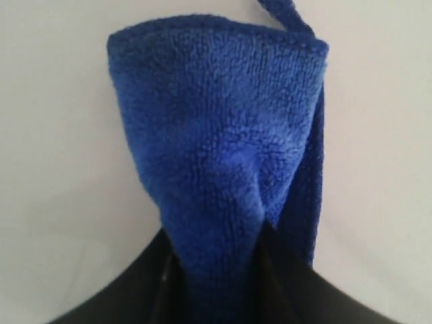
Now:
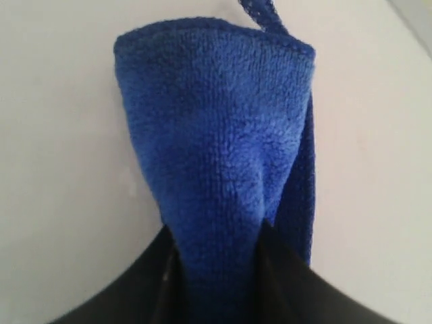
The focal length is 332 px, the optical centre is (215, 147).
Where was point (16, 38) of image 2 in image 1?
out of view
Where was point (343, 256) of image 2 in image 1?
[374, 176]
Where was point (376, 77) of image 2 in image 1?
out of view
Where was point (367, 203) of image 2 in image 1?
[411, 120]
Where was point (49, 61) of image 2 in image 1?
out of view
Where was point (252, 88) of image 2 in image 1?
moved
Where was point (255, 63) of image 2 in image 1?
moved
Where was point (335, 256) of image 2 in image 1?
[363, 175]
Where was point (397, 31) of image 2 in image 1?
out of view
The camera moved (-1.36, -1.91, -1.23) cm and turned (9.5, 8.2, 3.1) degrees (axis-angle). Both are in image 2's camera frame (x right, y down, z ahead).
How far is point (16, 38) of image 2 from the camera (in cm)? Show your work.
In image 1: out of view, so can't triangulate
Depth ≈ 12.4 cm
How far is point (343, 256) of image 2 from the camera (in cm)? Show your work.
In image 1: (374, 176)
Lens distortion: small
Without the rotation = (374, 176) rotated by (-9.5, -8.2, -3.1) degrees = (325, 222)
Parallax in y = 222 − 256 = -34 px
Pixels from centre = 222 − 147 = 75 px
Depth = (focal length × move down − pixels from centre × move ahead) ÷ parallax = (332 × (-1.91) − 75 × (-1.23)) ÷ (-34) = (-634.12 − (-92.25)) ÷ (-34) = -541.87 ÷ (-34) = 15.9 cm
